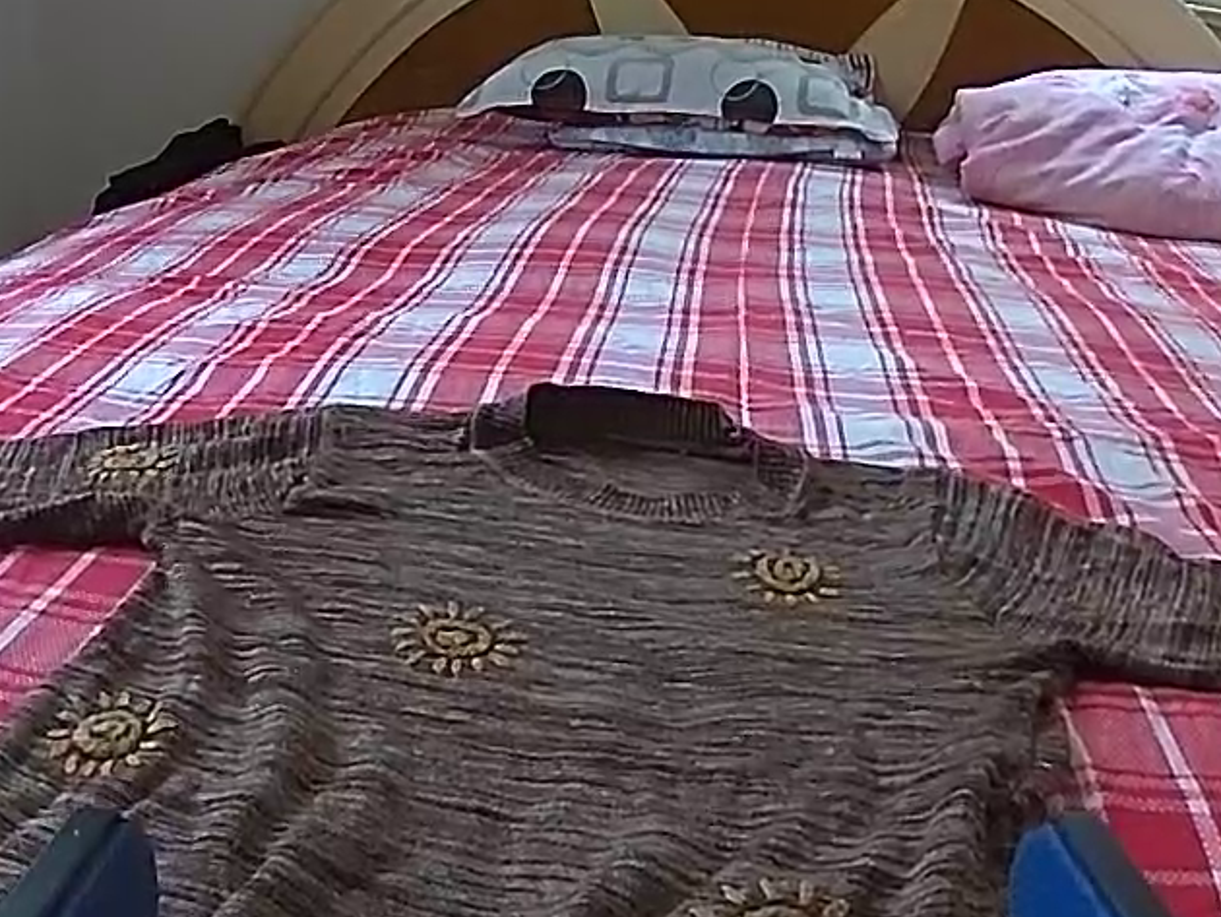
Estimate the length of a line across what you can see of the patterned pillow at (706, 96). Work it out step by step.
Actual size: about 58.3 cm
Edge pixels: (478, 87), (879, 103)
Size in pixels = sqrt((879 - 478)^2 + (103 - 87)^2) = 401 px
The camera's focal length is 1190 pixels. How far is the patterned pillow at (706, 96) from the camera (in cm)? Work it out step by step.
Depth = focal length * actual size / size in pixels = 1190 * 58.3 / 401 = 173.0 cm
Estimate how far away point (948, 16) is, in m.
1.799
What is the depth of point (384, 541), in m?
0.576
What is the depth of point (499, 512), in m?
0.604
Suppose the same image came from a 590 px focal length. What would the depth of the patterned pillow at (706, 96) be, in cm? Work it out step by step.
Depth = focal length * actual size / size in pixels = 590 * 58.3 / 401 = 85.8 cm
